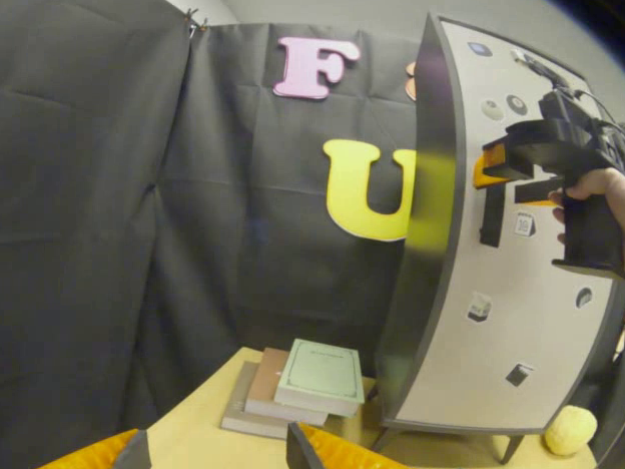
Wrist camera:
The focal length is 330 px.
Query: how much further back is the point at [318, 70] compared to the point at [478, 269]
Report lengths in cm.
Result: About 54.6cm.
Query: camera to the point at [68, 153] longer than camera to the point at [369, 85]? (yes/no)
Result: No.
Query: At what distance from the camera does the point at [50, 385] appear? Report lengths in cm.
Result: About 52.4cm.
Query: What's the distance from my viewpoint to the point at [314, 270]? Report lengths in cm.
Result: About 92.0cm.
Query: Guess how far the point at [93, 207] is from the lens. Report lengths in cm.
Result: About 66.7cm.
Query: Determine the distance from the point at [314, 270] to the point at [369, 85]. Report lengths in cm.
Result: About 72.6cm.
